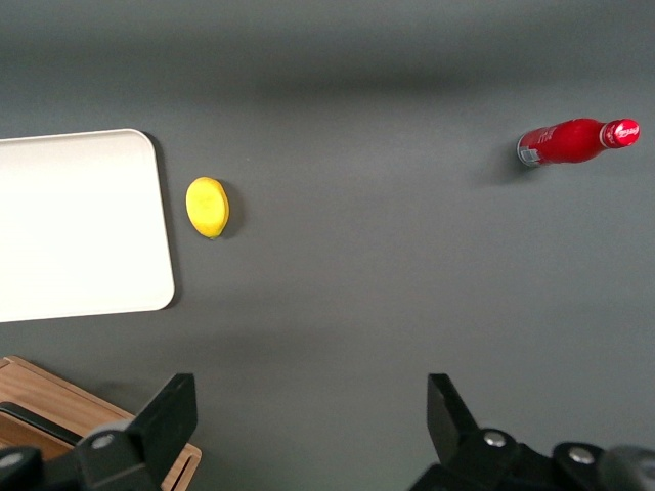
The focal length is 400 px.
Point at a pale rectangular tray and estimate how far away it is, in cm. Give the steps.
Location: (85, 242)
Opposite edges: (73, 134), (88, 314)
Span in pixels = sqrt((88 - 73)^2 + (314 - 134)^2) = 181 px
Actual span ≈ 27.0 cm
Depth = focal length * actual span / span in pixels = 400 * 27.0 / 181 = 59.7 cm
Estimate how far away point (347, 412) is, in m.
0.639
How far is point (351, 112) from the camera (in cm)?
56.8
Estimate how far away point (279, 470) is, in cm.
65.3
